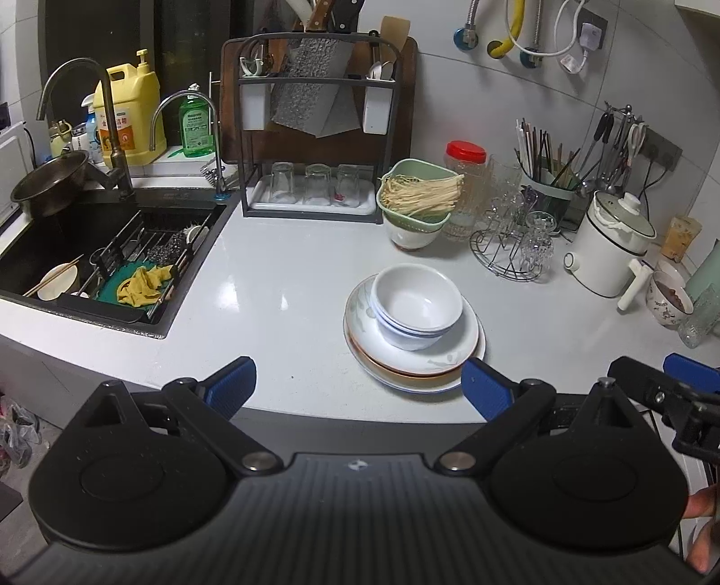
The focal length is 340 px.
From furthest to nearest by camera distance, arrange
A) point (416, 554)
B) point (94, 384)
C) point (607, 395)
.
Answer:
point (94, 384) → point (607, 395) → point (416, 554)

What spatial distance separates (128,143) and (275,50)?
518mm

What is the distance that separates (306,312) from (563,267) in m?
0.576

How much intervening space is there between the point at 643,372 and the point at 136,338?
0.574 metres

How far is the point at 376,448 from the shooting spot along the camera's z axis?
385 millimetres

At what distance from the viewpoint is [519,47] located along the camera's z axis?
497mm

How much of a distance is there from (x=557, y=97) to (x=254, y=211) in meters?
0.764

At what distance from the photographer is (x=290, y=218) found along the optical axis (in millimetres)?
691

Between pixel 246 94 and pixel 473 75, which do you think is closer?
pixel 246 94

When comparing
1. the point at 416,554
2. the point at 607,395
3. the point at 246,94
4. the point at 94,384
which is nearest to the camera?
the point at 416,554

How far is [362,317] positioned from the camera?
1.555 feet

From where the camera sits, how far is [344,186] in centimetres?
71.2

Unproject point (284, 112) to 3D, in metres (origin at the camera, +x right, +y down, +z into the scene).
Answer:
(-0.137, -0.310, 0.550)

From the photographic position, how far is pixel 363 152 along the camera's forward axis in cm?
68.2

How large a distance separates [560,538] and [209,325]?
504 mm

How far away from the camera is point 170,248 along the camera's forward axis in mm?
650

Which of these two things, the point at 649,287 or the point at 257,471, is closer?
the point at 257,471

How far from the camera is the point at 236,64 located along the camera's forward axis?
466 mm

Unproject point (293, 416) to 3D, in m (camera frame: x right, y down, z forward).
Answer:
(-0.080, 0.163, 0.385)

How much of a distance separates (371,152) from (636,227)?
0.586 meters

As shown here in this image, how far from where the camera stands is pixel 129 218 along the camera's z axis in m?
0.717

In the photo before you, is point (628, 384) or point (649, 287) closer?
point (628, 384)

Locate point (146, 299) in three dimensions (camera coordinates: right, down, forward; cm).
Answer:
(-41.8, 3.4, 57.1)
